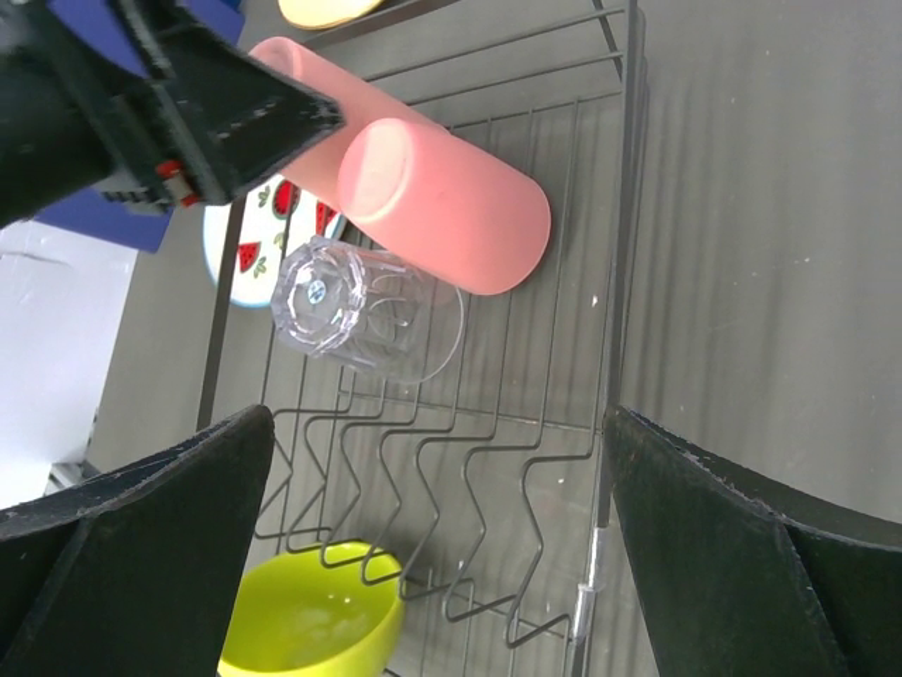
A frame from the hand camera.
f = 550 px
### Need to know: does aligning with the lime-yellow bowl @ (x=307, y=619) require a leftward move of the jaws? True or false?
true

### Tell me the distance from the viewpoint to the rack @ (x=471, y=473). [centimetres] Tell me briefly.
36 cm from the camera.

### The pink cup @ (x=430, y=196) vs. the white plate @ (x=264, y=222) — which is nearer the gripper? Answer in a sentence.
It would be the pink cup.

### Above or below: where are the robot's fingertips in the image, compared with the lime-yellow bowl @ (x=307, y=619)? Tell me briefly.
The robot's fingertips appear above the lime-yellow bowl @ (x=307, y=619) in the image.

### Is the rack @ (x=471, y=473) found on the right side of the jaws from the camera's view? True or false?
true

